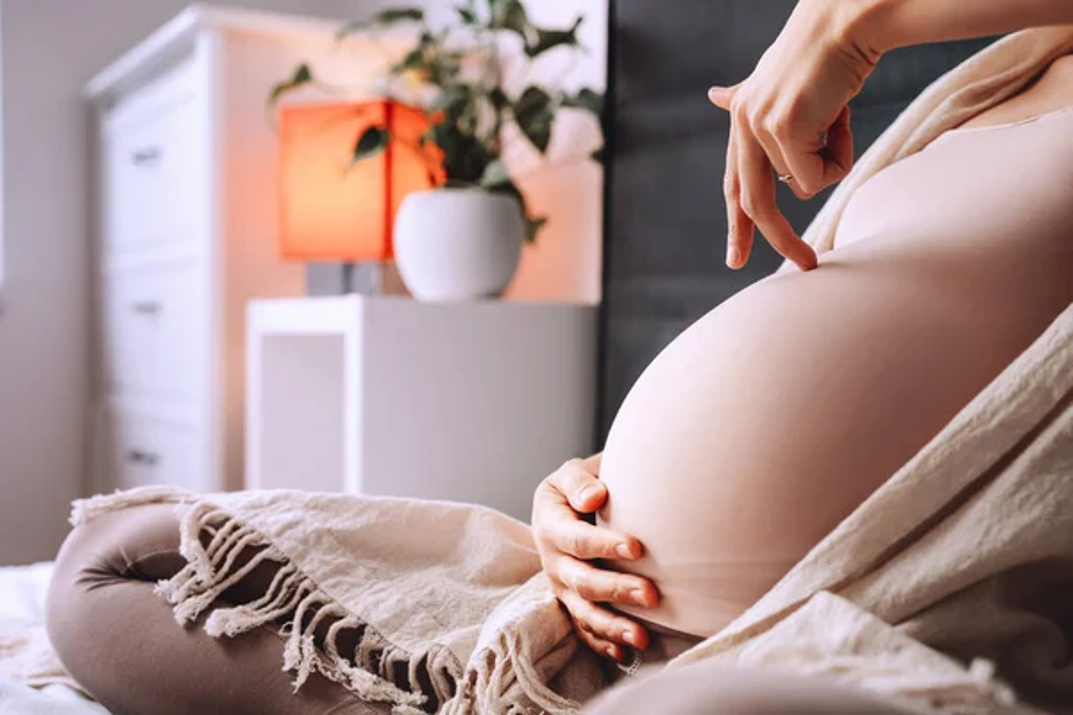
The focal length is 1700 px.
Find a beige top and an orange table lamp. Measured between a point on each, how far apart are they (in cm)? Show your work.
Beige top: at (841, 365), depth ≈ 116.6 cm
Orange table lamp: at (344, 183), depth ≈ 220.1 cm
Difference across the image ≈ 51.4 cm
Depth difference = 220.1 - 116.6 = 103.5 cm
Distance = √(difference across the image² + depth difference²) = √(51.4² + 103.5²) = 115.6 cm
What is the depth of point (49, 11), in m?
2.785
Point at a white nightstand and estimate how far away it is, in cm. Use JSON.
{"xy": [419, 395], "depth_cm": 204.2}
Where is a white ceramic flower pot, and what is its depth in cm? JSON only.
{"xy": [458, 243], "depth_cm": 209.1}
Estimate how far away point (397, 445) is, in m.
2.028
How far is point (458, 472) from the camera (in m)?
2.081
